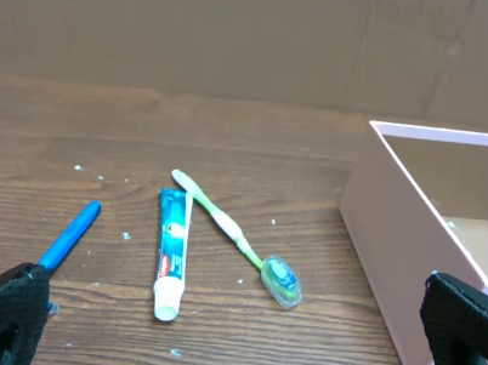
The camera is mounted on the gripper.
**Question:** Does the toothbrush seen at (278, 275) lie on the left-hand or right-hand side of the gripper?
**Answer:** Should be right.

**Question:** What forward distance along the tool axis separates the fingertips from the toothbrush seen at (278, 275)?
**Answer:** About 155 mm along the axis.

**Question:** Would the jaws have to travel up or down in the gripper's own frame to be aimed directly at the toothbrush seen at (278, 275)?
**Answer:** Shift down.

